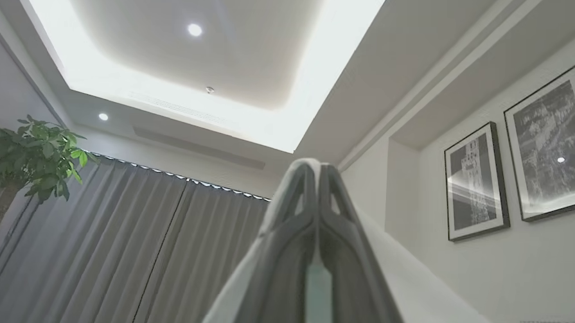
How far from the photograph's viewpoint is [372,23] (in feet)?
5.88

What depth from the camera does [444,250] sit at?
1.78 meters

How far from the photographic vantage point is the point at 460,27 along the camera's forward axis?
166.2 centimetres

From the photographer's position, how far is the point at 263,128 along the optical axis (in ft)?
10.51

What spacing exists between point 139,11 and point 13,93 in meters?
1.35

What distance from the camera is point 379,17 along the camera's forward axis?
174.8cm

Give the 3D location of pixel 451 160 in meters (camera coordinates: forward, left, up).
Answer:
(1.902, -1.036, 0.003)

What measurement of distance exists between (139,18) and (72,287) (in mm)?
2529

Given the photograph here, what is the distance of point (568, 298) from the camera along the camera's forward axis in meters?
1.04

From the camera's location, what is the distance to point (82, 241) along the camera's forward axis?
325.6 centimetres

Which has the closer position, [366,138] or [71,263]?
[366,138]

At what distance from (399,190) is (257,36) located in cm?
150.2

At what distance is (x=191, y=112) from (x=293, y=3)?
65.37 inches

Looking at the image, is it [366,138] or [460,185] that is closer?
[460,185]

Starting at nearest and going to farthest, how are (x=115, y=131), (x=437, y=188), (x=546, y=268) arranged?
(x=546, y=268)
(x=437, y=188)
(x=115, y=131)

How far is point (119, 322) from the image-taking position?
10.036ft

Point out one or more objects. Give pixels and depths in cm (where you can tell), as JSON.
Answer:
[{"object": "garment", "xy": [442, 301]}, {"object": "plant", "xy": [31, 155], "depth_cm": 264.3}]

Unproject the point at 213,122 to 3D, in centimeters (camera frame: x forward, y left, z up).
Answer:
(318.8, 73.0, 39.3)
